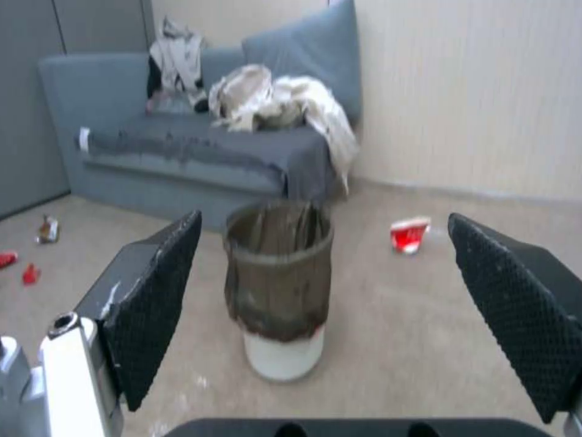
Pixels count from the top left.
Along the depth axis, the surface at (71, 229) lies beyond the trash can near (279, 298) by 2.7 feet.
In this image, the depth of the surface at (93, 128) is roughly 5.6 feet.
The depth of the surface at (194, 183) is 4.2 feet.
